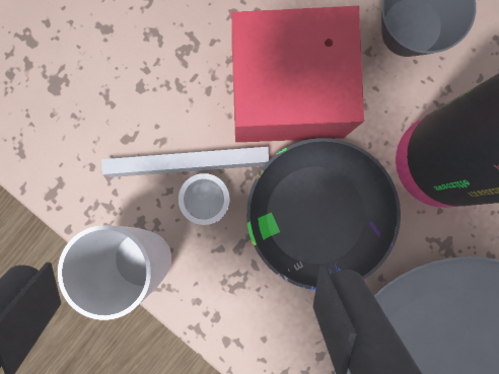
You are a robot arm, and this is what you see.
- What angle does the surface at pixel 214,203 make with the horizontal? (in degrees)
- 0°
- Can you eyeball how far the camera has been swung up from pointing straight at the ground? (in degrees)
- 7°
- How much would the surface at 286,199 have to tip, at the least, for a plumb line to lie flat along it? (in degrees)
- 90°
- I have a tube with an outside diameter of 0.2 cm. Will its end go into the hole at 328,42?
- yes
